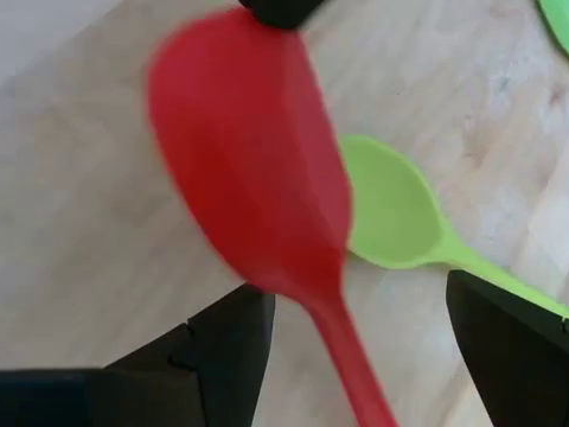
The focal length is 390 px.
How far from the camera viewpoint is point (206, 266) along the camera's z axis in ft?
0.382

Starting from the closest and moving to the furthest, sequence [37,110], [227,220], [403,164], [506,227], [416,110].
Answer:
[227,220]
[37,110]
[403,164]
[416,110]
[506,227]

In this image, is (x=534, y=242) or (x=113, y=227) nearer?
(x=113, y=227)

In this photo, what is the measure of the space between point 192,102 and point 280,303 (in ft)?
0.256

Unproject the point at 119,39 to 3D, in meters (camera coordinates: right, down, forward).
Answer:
(-0.046, -0.048, 0.111)

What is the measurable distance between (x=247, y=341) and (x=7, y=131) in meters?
0.077

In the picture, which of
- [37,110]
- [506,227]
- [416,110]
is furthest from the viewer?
[506,227]

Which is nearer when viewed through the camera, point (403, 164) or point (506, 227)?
point (403, 164)

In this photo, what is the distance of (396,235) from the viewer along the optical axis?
0.124m

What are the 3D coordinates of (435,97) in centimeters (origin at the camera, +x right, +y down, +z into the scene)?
(6.7, -5.2, 16.5)

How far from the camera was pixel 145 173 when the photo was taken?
11.1 centimetres

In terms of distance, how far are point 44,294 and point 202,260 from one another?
0.039 m

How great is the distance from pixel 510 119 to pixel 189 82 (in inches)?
7.24

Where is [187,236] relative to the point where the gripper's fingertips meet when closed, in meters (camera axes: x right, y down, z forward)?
(-0.049, -0.013, 0.007)

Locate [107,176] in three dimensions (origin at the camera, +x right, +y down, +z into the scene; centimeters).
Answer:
(-4.7, -1.0, 10.7)

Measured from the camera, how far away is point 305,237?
0.070m

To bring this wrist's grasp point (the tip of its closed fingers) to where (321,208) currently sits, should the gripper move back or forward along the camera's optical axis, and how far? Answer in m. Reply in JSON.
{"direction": "back", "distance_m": 0.037}

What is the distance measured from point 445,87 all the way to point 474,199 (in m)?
0.054

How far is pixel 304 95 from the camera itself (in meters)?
0.071

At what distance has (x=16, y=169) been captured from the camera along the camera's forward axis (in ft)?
0.323

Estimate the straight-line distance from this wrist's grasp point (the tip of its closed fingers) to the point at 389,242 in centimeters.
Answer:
2.3

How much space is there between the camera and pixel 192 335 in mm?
71

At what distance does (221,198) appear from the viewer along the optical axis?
0.067 metres

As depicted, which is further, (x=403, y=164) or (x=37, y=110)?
(x=403, y=164)

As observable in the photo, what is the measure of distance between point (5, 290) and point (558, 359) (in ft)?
0.380

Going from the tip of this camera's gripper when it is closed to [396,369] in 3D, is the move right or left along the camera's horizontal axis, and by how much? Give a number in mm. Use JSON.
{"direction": "right", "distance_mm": 22}

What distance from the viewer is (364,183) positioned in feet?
0.414
